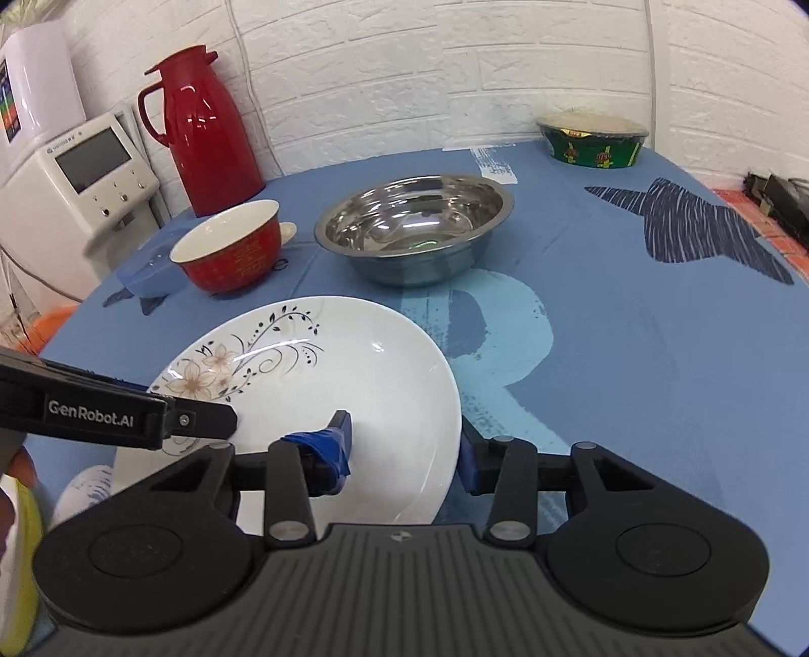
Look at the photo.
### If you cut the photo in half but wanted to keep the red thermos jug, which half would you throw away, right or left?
right

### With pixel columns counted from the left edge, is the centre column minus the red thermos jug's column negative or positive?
positive

